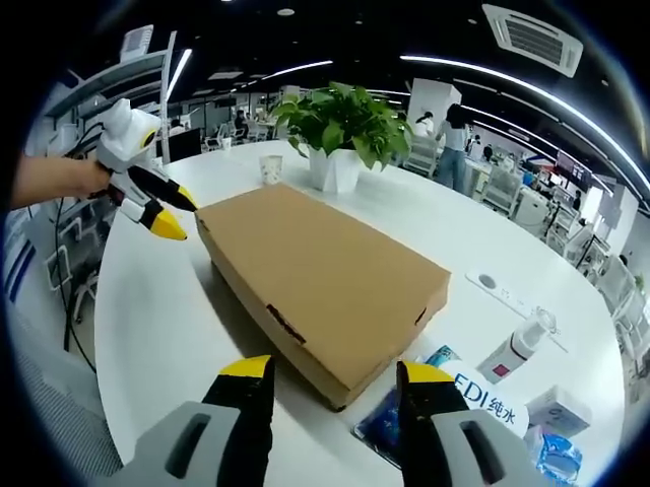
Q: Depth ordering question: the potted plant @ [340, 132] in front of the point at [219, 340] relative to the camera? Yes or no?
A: no
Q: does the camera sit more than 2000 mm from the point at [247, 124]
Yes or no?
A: yes
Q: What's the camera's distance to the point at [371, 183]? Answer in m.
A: 0.690 m
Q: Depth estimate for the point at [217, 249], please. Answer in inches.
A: 7.1 in
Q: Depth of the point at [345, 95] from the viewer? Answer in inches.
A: 13.5 in
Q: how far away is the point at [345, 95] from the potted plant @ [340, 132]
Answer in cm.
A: 8.5 cm
